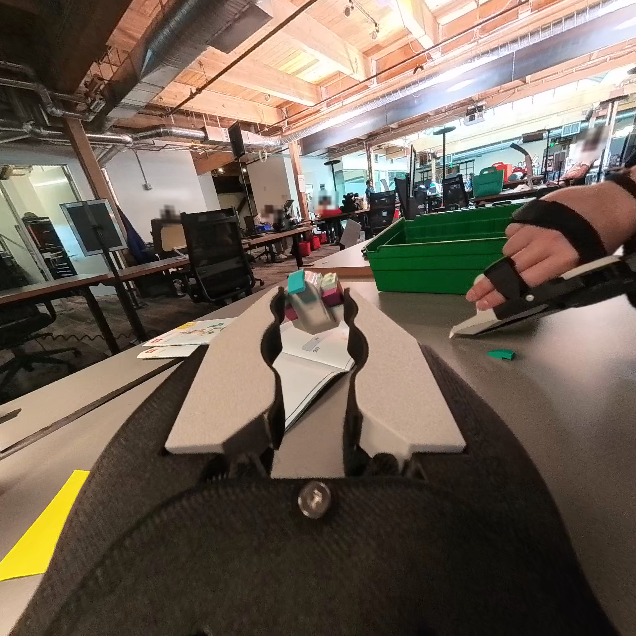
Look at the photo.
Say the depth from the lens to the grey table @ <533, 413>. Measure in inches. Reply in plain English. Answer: Somewhere near 8.5 inches.
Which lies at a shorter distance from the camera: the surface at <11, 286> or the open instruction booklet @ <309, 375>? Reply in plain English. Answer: Looks like the open instruction booklet @ <309, 375>.
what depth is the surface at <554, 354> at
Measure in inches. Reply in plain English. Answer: Close to 11.0 inches.
